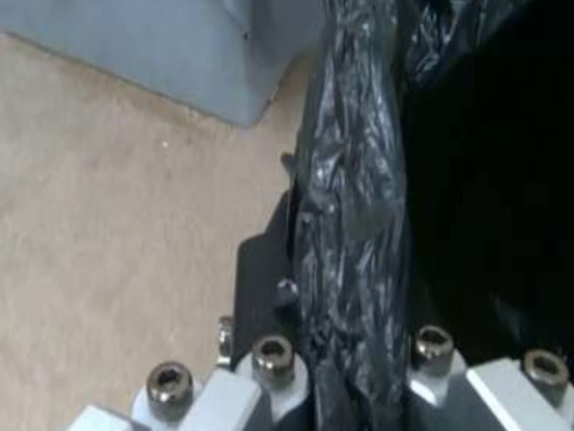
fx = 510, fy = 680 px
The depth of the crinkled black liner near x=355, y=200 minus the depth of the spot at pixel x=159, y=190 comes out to -19.6 inches.
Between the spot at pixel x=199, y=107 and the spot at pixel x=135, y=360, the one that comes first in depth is the spot at pixel x=135, y=360.
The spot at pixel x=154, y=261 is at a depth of 22.2 inches.
